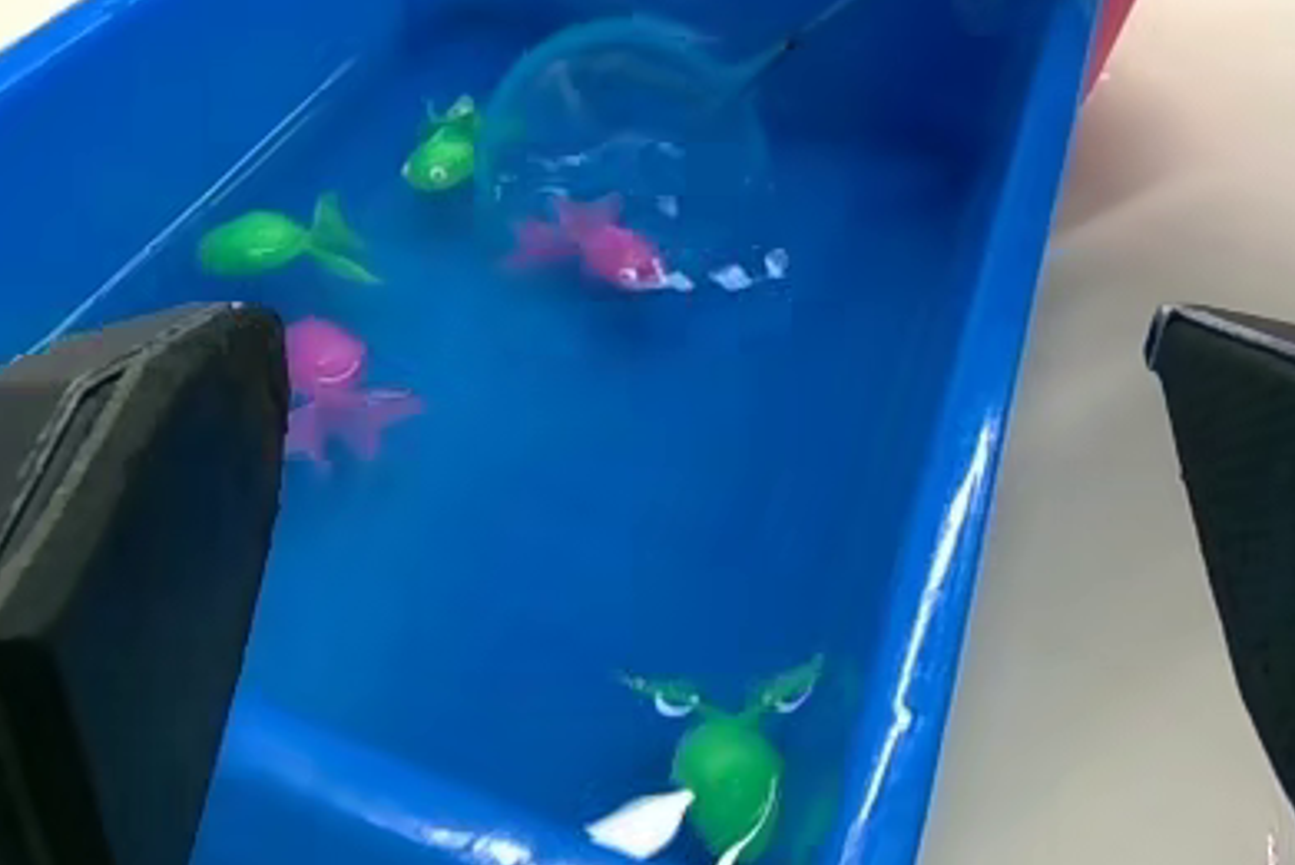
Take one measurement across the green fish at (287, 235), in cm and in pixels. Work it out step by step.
Physical span ≈ 3.3 cm
Endpoints: (210, 232), (359, 239)
Apparent span = √((359 - 210)² + (239 - 232)²) = 149 px
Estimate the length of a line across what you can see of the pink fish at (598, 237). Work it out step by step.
Physical span ≈ 3.4 cm
Endpoints: (519, 222), (659, 250)
Apparent span = √((659 - 519)² + (250 - 222)²) = 143 px
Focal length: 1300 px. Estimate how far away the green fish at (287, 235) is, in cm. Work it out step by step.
Distance = focal length × physical span / apparent span = 1300 × 3.3 / 149 = 28.8 cm
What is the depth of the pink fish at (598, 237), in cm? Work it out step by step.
Distance = focal length × physical span / apparent span = 1300 × 3.4 / 143 = 30.9 cm
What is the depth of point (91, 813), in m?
0.06
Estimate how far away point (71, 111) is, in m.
0.24
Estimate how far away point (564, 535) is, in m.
0.24
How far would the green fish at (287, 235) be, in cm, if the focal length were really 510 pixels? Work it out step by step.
Distance = focal length × physical span / apparent span = 510 × 3.3 / 149 = 11.3 cm
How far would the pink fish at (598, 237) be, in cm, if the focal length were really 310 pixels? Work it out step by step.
Distance = focal length × physical span / apparent span = 310 × 3.4 / 143 = 7.4 cm
